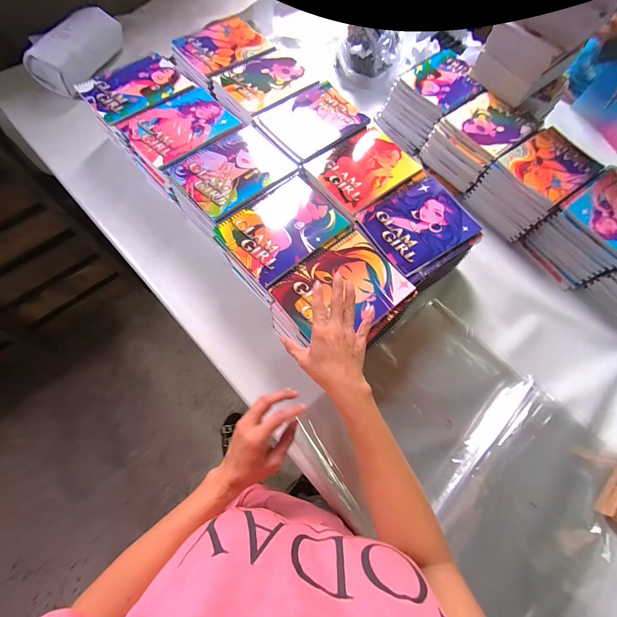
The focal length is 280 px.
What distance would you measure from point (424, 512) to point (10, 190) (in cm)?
135.6

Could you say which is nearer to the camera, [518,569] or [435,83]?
[518,569]

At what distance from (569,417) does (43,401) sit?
178.9 centimetres

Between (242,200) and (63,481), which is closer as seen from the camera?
(242,200)

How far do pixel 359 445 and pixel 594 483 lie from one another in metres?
0.472

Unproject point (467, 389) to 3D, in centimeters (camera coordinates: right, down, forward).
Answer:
(29.3, 15.0, 51.3)

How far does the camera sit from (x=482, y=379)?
52.1 cm

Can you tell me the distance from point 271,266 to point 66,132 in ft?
2.162

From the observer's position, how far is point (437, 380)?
51.4cm

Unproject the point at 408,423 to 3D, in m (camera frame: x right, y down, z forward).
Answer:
(0.178, 0.205, 0.494)

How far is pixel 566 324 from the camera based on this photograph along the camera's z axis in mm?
569

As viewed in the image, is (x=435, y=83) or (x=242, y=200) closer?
(x=242, y=200)

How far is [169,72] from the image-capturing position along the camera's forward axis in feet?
2.001

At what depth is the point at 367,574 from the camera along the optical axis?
0.219 m

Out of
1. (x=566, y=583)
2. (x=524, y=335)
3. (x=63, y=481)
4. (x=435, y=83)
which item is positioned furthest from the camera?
(x=63, y=481)

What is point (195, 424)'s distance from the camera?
1.170 m

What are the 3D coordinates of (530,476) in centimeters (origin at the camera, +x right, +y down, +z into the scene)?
(36.9, 27.9, 46.2)

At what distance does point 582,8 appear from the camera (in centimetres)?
50.8

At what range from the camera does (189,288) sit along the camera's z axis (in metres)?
0.558

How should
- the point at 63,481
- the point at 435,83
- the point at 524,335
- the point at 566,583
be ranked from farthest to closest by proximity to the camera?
1. the point at 63,481
2. the point at 435,83
3. the point at 524,335
4. the point at 566,583

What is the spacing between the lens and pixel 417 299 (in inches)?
22.85

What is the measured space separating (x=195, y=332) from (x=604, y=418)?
77.0 centimetres

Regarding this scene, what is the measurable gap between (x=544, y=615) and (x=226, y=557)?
0.533 m
